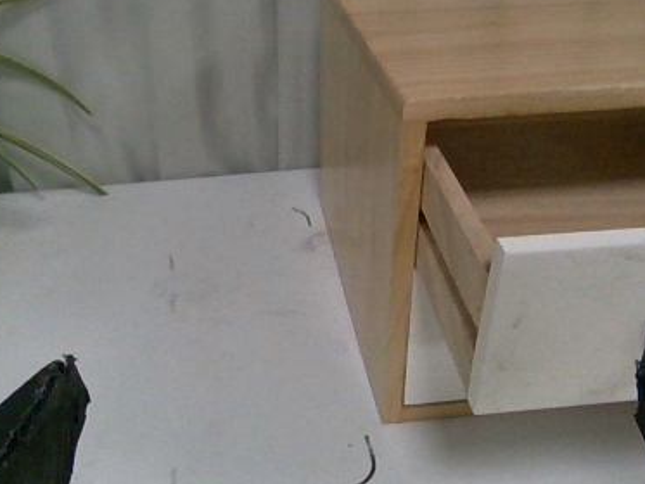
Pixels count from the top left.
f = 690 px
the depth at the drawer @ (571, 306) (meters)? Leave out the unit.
0.249

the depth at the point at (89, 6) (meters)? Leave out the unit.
0.533

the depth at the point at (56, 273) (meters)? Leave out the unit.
0.539

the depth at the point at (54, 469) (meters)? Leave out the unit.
0.089

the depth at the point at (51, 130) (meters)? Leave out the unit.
0.589

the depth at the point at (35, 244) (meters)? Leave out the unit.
0.575

